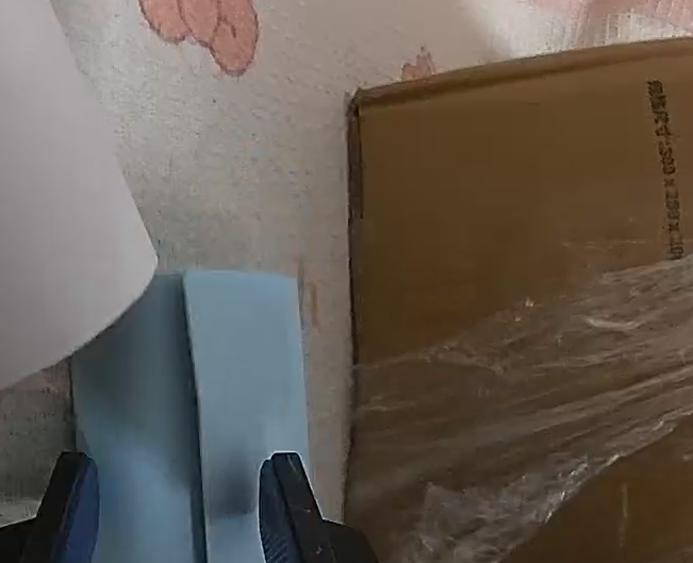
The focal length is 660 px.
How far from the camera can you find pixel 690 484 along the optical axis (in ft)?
0.610

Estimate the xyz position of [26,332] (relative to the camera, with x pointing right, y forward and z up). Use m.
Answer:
(-0.041, 0.078, -0.007)

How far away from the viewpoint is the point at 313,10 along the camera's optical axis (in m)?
0.233

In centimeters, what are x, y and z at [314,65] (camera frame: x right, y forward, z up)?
(-1.0, 23.1, 7.9)

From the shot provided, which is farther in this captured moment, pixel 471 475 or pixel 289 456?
pixel 471 475

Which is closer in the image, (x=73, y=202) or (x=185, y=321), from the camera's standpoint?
(x=73, y=202)

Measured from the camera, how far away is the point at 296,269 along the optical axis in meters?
0.211

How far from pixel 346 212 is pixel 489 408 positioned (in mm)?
89

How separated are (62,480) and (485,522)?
0.511ft

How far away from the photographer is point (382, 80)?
0.287 metres

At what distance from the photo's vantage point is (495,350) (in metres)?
0.218

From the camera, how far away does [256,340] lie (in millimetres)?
131

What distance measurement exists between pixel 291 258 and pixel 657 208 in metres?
0.124

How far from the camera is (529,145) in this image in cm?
22.3

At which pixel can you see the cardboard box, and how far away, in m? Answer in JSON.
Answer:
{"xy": [577, 279], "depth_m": 0.210}

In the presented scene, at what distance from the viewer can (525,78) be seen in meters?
0.225

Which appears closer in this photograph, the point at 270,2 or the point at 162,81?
the point at 162,81

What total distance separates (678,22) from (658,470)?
43.0 cm
